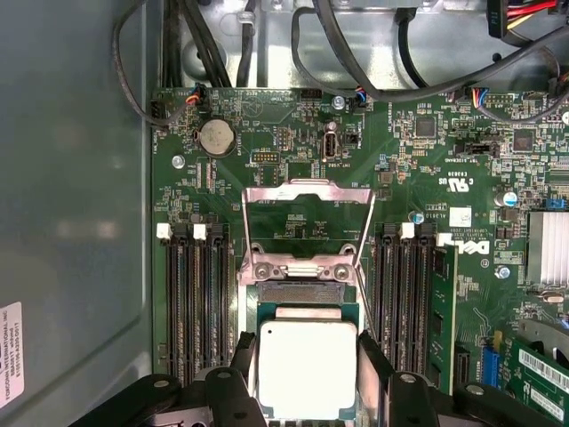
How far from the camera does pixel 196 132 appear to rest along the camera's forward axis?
203 mm

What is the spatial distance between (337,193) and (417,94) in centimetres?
8.8

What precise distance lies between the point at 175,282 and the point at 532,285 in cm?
21.5

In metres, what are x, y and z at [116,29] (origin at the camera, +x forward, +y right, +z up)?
(0.167, -0.079, 0.091)

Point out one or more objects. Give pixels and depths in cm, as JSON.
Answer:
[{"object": "cpu", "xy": [307, 366], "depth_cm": 14.7}, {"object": "open socket", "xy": [303, 294], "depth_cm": 15.7}]

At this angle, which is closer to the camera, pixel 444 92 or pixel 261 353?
pixel 261 353

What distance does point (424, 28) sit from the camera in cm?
21.8

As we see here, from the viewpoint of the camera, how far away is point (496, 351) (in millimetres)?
207

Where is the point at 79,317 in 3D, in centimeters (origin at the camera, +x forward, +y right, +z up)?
(14.3, -8.3, -4.0)

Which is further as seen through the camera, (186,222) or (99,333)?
(186,222)

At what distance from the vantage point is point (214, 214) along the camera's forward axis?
0.21 metres

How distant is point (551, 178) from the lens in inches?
8.18

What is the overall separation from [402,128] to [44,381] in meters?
0.21

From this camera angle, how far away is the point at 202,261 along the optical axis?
0.689 ft

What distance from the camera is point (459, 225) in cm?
21.0

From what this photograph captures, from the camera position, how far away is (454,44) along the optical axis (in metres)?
0.22

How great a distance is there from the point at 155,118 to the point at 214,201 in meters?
0.06
